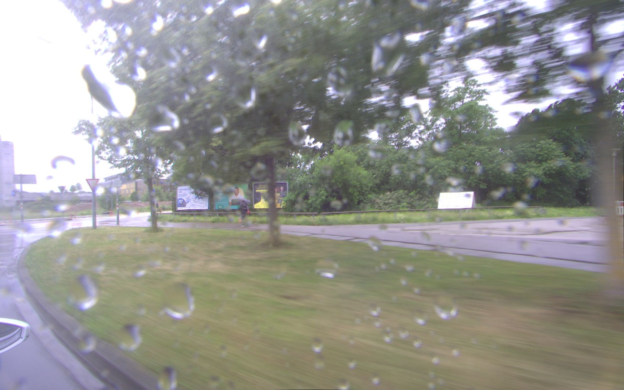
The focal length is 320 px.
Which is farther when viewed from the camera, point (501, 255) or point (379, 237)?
point (379, 237)

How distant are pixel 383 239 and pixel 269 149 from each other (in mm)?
7525

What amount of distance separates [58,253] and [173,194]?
27155 millimetres

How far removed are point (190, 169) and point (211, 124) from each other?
8.43ft

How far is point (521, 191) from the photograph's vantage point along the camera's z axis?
38830mm

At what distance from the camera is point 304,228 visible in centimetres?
1763

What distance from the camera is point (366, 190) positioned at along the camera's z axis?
33520 millimetres

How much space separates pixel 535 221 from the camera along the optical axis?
62.6 ft

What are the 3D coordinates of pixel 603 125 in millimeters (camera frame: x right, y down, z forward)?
(3971, -991, 4349)

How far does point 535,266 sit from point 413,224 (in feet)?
40.1

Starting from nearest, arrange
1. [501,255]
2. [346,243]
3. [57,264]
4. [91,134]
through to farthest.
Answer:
[57,264] → [501,255] → [346,243] → [91,134]

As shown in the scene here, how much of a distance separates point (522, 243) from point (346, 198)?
20.5 m

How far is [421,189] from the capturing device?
34.3 metres

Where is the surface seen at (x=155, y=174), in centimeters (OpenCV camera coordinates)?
(-782, -126, 1586)

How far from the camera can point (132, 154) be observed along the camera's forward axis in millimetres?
13997

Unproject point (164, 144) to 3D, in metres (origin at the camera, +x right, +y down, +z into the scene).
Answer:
(-4.04, -1.49, 8.70)

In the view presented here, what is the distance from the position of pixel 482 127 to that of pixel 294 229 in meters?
36.2

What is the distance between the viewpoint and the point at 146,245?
11183 millimetres

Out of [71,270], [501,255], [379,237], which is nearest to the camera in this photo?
[71,270]

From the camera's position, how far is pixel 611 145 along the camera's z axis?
431cm

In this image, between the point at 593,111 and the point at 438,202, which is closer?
the point at 593,111

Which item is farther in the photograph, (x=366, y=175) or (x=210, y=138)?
(x=366, y=175)

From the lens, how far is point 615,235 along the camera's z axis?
14.0ft
